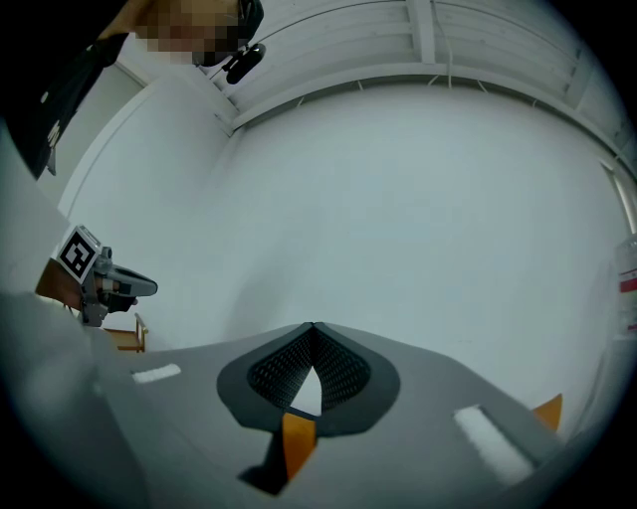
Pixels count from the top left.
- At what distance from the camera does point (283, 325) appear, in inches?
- Around 21.8 in.
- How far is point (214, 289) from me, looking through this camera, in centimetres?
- Around 76.5 cm.
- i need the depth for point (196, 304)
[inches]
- Around 31.8 in.
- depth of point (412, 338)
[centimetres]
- Around 37.9 cm.
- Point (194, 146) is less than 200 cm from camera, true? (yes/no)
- Yes.
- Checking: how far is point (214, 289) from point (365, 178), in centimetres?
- Around 98.7 cm.
